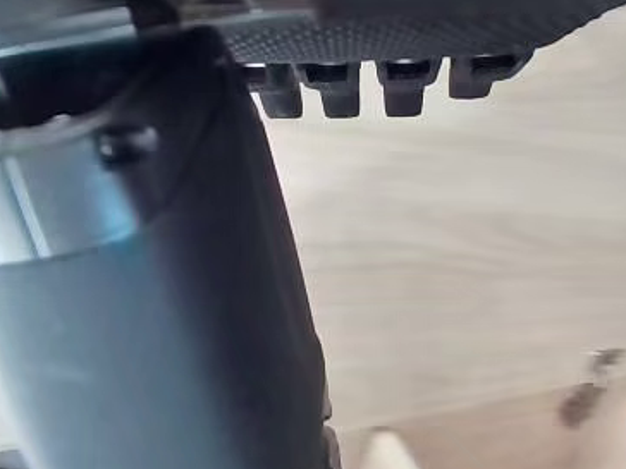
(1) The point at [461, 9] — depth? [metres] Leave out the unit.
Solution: 0.057
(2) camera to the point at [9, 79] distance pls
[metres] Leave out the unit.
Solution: 0.056
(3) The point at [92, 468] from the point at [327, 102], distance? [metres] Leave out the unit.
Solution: 0.101
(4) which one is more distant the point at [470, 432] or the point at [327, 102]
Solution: point at [470, 432]
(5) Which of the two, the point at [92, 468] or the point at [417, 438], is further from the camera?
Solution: point at [417, 438]
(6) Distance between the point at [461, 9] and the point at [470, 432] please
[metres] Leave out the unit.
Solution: 0.445
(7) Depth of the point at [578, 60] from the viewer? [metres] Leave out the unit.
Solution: 0.340
